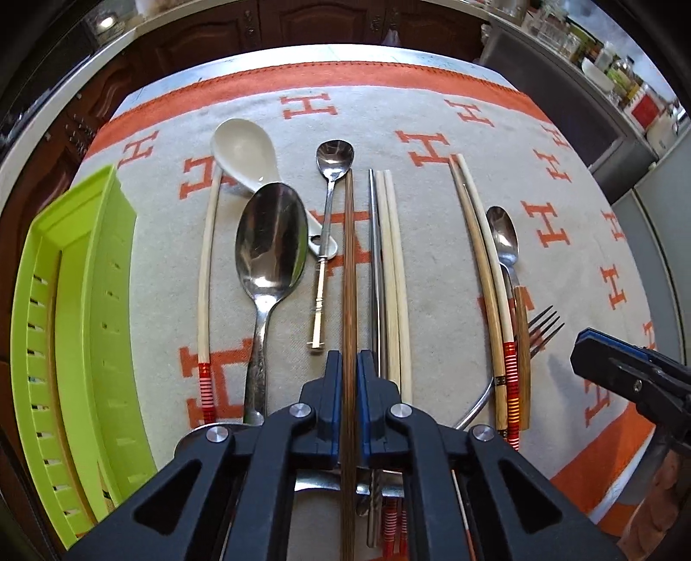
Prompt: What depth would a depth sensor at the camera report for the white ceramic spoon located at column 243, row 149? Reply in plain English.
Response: The white ceramic spoon located at column 243, row 149 lies at roughly 15.0 cm from the camera.

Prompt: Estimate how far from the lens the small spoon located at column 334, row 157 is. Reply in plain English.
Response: In this image, the depth of the small spoon located at column 334, row 157 is roughly 16.9 cm.

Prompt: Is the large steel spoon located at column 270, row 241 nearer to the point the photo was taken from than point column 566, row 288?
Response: Yes.

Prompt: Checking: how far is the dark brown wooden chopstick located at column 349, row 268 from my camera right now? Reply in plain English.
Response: Seen from the camera, the dark brown wooden chopstick located at column 349, row 268 lies at a depth of 14.5 cm.

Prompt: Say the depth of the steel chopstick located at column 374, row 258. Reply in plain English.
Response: From the lens, the steel chopstick located at column 374, row 258 is about 15.1 cm away.

